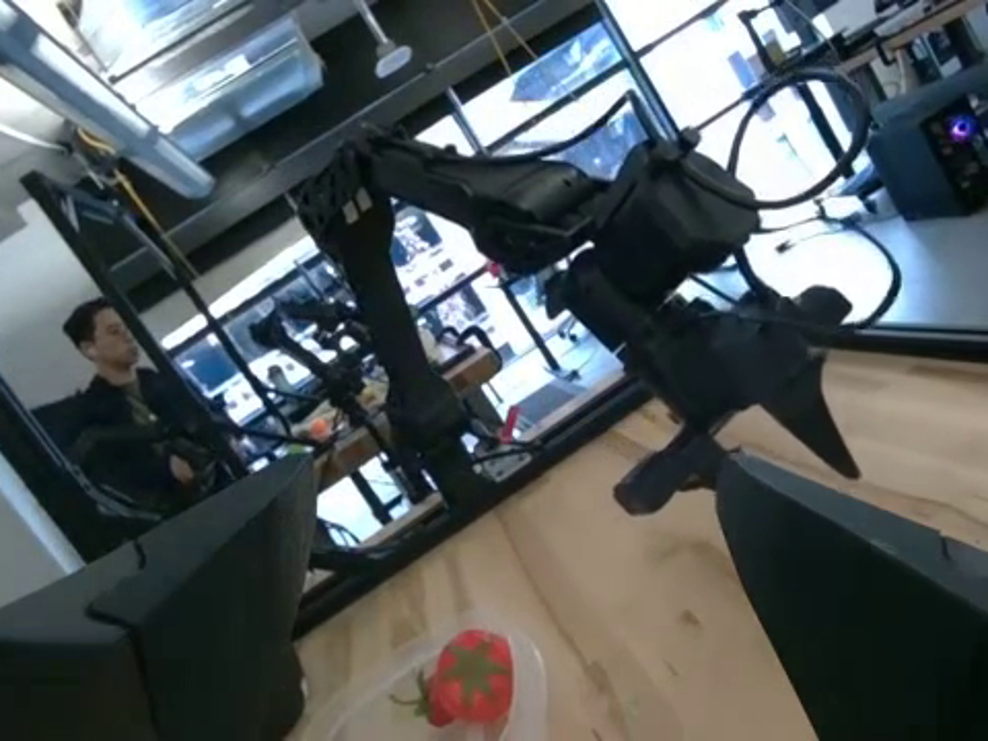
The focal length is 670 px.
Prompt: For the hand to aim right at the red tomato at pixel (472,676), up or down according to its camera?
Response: Down

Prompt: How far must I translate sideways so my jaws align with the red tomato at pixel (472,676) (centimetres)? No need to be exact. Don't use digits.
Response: Left one centimetre

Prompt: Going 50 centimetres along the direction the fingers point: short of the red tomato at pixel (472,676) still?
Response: No

